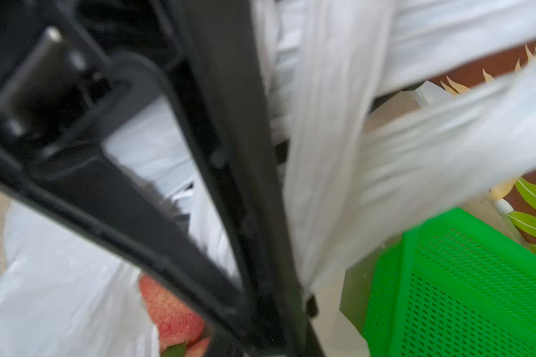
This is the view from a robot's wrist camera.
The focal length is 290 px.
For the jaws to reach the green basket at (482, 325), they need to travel 11.1 inches to the right, 10.9 inches down and 6.8 inches forward.
